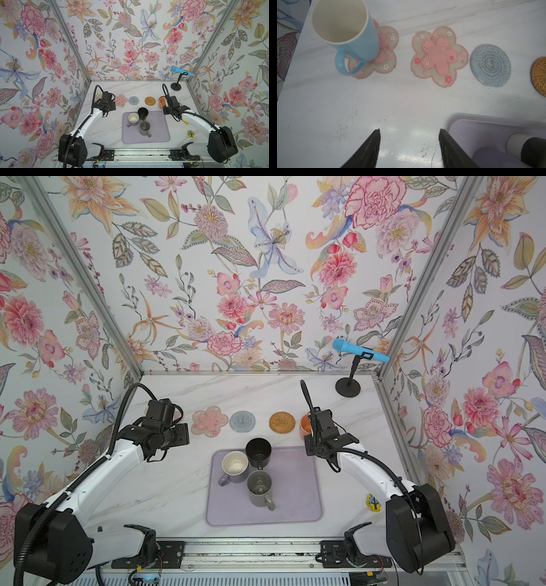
Prompt: Which way, up or down in the wrist camera picture, should the jaws move so they point straight at the light blue mug at pixel column 370, row 46?
Response: Move the hand up.

Prompt: does the gripper need to shift left to line up with the light blue mug at pixel column 370, row 46
Response: yes

Prompt: In gripper terms, how much left/right and up/down until the tool tip points at the pink flower coaster at pixel column 389, row 64? Give it in millimetres.
Response: 53 mm to the left and 17 mm up, then it's aligned.

Prompt: Along the line the hand is pointing, how far ahead of the fingertips does the light blue mug at pixel column 370, row 46 lie? Give it in millimetres.
Response: Close to 123 mm.

